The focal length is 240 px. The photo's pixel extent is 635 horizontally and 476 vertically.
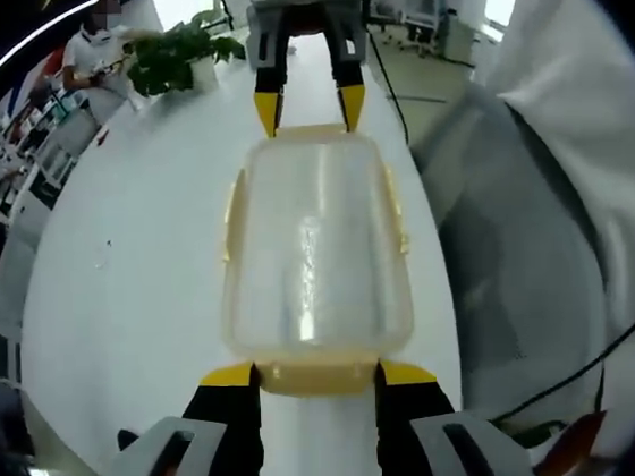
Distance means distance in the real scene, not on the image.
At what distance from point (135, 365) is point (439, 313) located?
1.410 feet

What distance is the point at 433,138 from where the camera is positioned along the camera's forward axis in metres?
0.35

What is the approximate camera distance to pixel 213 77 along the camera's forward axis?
0.58 metres

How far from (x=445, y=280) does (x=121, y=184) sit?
69.3 cm

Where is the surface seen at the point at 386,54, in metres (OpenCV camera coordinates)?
(0.938, -2.533, 2.504)

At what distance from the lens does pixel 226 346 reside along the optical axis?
0.26 m

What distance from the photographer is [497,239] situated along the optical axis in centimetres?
24.1

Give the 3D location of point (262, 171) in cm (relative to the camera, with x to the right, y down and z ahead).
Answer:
(-4.6, -5.7, 19.6)

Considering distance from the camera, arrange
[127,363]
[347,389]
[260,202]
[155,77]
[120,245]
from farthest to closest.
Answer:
1. [155,77]
2. [120,245]
3. [127,363]
4. [260,202]
5. [347,389]

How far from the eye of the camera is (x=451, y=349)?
23.2 cm

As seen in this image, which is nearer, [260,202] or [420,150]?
[260,202]

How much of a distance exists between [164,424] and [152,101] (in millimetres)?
1071

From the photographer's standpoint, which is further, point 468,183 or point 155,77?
point 155,77

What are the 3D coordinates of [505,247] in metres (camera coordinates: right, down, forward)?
(0.227, 0.008, 0.227)

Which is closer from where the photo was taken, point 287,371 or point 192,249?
point 287,371

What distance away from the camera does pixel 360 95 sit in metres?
0.17

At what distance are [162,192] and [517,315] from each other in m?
0.59

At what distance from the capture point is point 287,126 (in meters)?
0.44

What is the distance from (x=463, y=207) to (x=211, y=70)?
0.76 m

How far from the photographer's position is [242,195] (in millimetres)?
183

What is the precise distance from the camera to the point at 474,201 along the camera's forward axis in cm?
28.5

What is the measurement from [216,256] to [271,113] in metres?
0.21

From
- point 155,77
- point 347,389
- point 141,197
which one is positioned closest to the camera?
point 347,389
